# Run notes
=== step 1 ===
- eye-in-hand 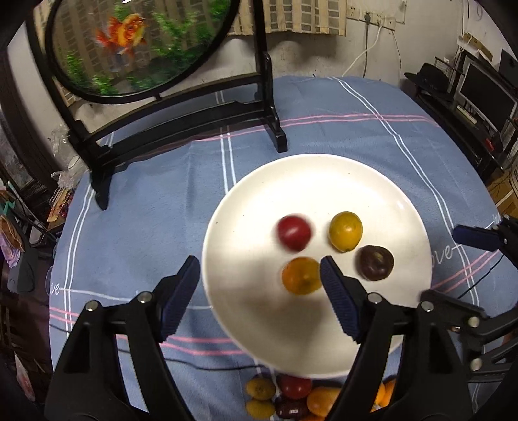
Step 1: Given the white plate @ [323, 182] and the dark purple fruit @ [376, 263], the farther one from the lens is the white plate.
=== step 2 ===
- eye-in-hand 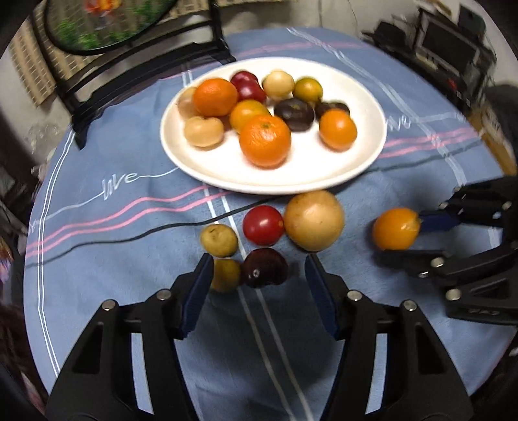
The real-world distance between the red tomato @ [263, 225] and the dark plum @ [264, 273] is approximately 33 millimetres.
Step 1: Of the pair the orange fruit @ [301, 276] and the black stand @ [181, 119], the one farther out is the black stand.
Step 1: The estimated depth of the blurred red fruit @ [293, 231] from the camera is 189 millimetres.
